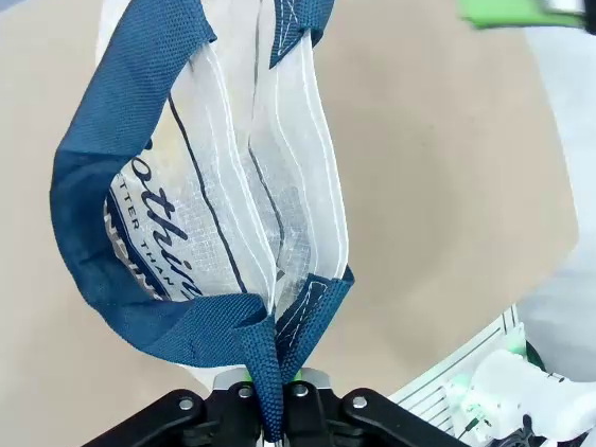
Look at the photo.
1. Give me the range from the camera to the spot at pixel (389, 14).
about 44.8 centimeters
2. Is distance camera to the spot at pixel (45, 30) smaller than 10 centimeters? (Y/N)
N
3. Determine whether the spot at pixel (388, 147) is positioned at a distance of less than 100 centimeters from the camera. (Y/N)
Y
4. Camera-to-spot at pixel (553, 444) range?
about 72.9 centimeters
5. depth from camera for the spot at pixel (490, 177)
about 50.4 centimeters
